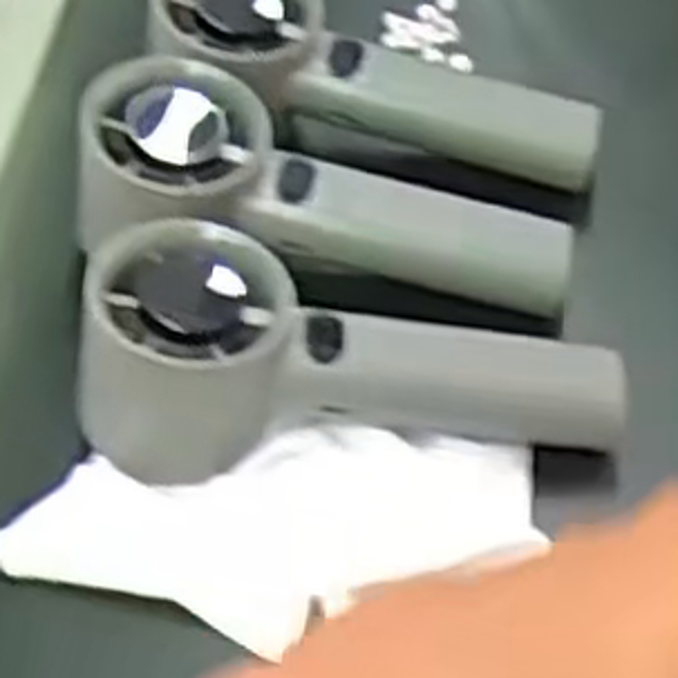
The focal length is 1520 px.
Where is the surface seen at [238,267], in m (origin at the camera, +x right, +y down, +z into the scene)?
(-0.029, -0.021, 0.443)

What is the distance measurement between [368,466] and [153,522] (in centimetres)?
6.4

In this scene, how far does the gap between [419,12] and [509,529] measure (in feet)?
0.761

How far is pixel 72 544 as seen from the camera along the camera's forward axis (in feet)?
1.409

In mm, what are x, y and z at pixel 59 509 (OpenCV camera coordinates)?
(-79, 48, 433)

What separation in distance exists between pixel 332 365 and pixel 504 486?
2.51 inches

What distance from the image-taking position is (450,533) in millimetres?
440

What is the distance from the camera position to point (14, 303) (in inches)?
18.56

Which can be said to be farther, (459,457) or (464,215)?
(464,215)

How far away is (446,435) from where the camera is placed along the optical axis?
44.9 centimetres

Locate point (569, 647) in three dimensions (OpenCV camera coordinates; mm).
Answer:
(44, 59, 290)

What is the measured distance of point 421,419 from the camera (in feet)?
1.466

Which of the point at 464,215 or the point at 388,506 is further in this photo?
the point at 464,215

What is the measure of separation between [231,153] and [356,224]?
0.152 feet

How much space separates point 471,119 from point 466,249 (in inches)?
2.23

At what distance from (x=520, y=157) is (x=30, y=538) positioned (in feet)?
0.698

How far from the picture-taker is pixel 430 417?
446 mm

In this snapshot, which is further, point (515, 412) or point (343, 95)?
point (343, 95)

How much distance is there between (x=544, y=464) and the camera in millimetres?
460

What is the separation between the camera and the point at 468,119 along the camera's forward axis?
0.523 metres

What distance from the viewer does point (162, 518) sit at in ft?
1.413
